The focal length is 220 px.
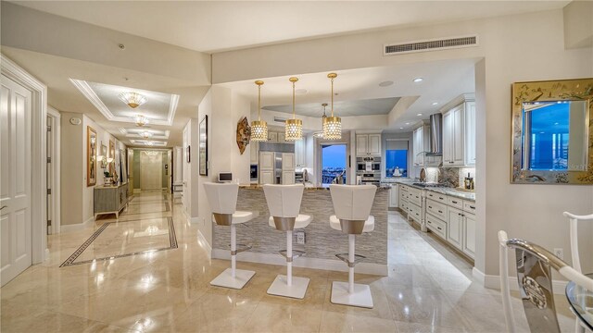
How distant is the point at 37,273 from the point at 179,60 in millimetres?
3263

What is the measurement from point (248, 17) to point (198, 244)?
3553 millimetres

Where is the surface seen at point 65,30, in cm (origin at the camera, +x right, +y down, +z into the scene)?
(-258, -152, 246)

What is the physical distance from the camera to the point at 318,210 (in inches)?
117

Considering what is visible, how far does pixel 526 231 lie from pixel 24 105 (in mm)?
6172

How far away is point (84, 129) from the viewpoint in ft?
15.8

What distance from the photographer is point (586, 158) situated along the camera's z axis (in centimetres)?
221

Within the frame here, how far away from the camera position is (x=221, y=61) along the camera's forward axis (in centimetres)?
319

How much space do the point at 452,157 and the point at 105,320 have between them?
535cm

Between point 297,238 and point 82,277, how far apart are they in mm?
2657

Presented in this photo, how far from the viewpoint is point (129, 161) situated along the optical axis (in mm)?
11406

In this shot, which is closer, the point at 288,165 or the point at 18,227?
the point at 18,227

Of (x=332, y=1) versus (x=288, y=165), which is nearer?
(x=332, y=1)

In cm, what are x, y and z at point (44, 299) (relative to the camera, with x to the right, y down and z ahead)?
(-256, 135, 223)

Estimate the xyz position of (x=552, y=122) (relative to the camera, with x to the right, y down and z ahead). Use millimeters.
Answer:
(2641, -454, 2270)

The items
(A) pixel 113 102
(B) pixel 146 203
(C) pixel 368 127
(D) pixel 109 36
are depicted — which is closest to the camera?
(D) pixel 109 36

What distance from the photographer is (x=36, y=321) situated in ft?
6.29

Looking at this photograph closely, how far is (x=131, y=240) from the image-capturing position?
13.4 ft

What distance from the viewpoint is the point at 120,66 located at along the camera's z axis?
2.70 m

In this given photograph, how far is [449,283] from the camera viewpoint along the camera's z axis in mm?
2543

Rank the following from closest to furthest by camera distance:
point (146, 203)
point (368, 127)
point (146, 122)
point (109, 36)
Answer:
point (109, 36) < point (146, 122) < point (368, 127) < point (146, 203)

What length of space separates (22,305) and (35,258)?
50.2 inches

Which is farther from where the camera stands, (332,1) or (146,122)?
(146,122)
